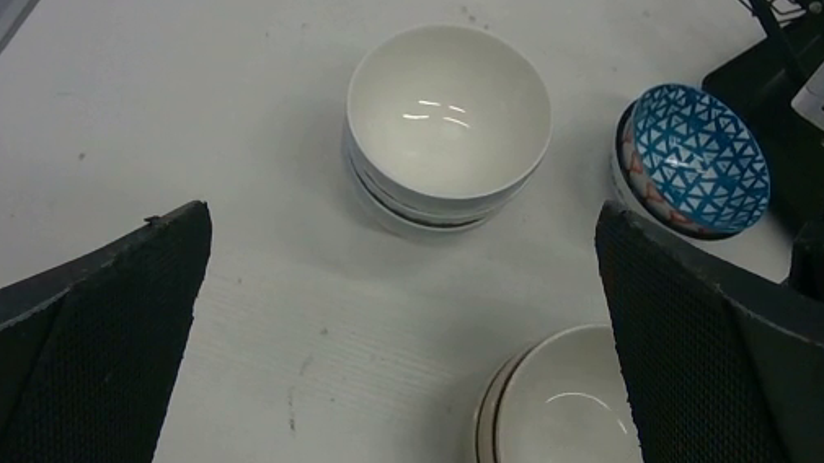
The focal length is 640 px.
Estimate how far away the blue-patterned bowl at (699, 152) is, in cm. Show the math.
Real size ≈ 11.7 cm
Edge pixels: (666, 85), (735, 233)
Apparent size = sqrt((735 - 666)^2 + (233 - 85)^2) = 163 px
Distance = focal length * real size / apparent size = 640 * 11.7 / 163 = 45.9 cm
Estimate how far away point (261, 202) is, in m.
0.422
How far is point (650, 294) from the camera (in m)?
0.116
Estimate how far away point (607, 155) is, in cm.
51.3
